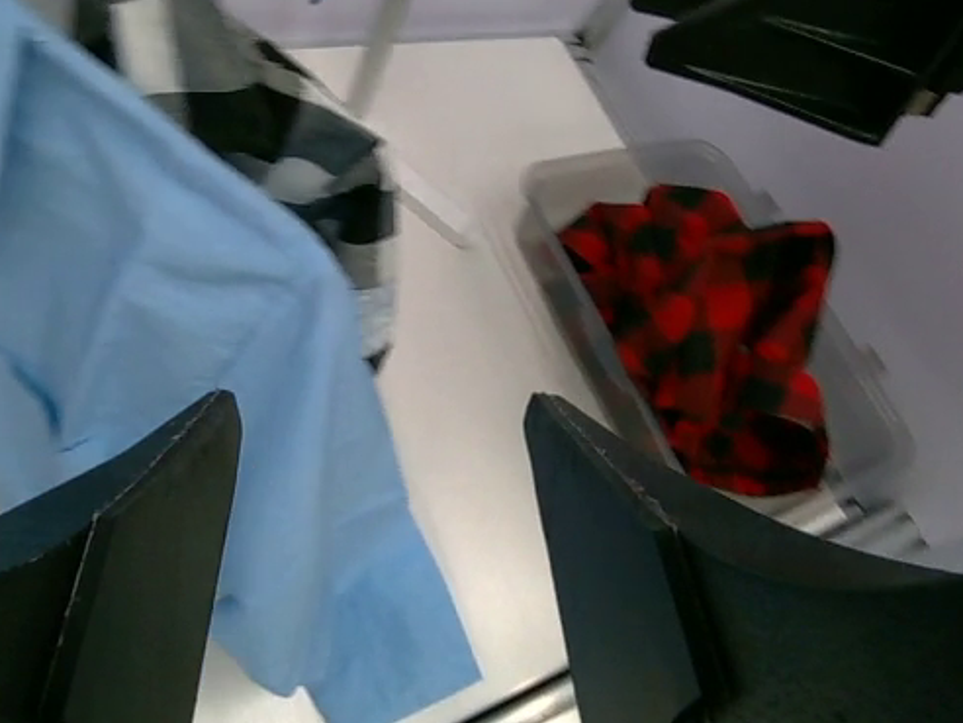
Compared with the fingertips, the light blue shirt at pixel (4, 241) sits off to the side by 6.7 inches to the left.
The light blue shirt at pixel (4, 241) lies at roughly 13.1 inches from the camera.
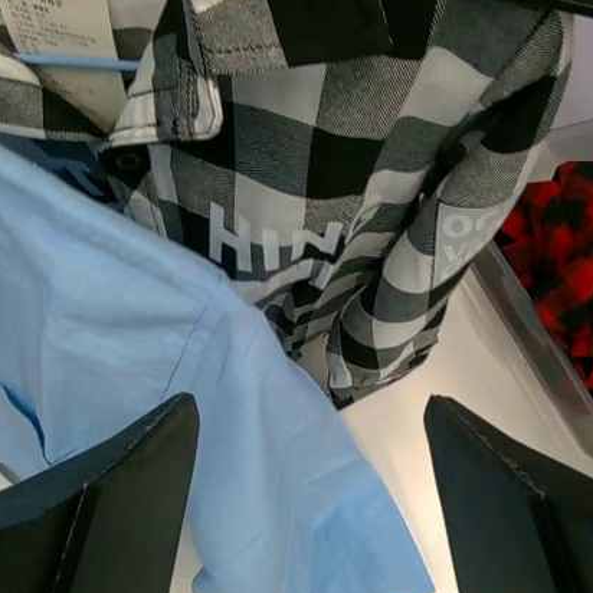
Compared with the fingertips, the light blue shirt at pixel (42, 323) sits off to the side by 4.6 inches to the left.
The black-and-white check shirt at pixel (334, 143) lies at roughly 9.1 inches from the camera.
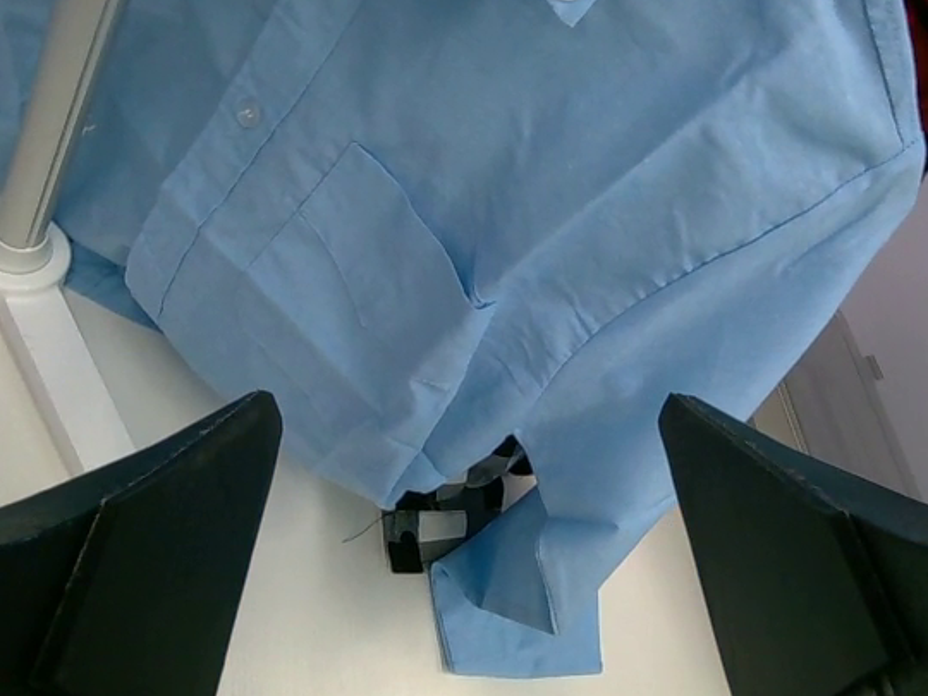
Compared with the fingertips, the light blue shirt at pixel (456, 174) sits off to the side by 0.4 inches to the left.
The light blue shirt at pixel (456, 174) lies at roughly 10.9 inches from the camera.
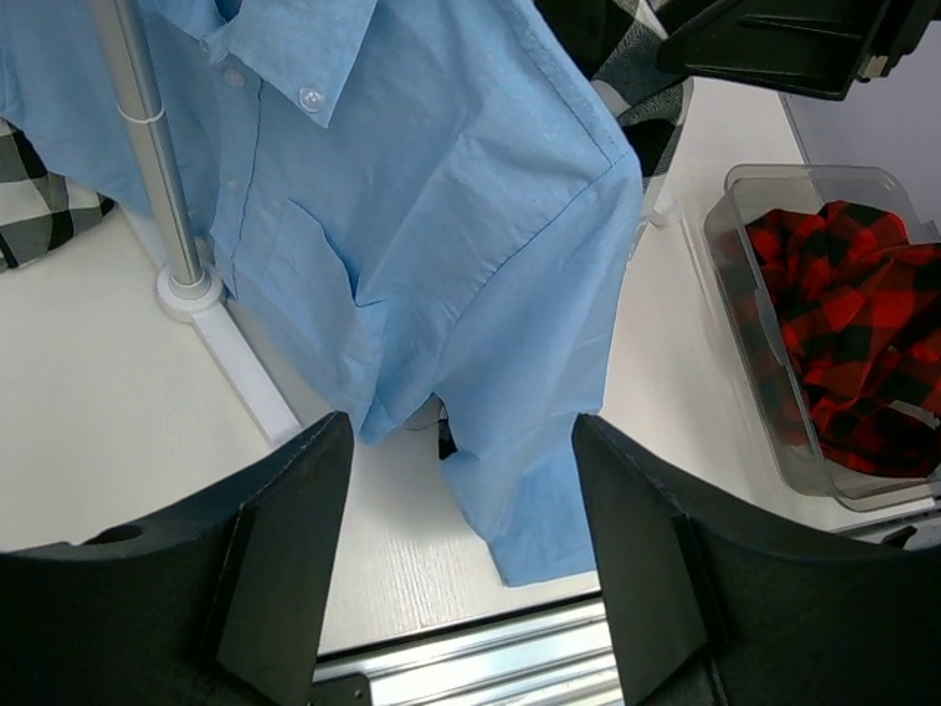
Compared with the fingertips, the blue shirt at pixel (413, 184) sits off to the side by 1.1 inches to the left.
The blue shirt at pixel (413, 184) lies at roughly 11.0 inches from the camera.
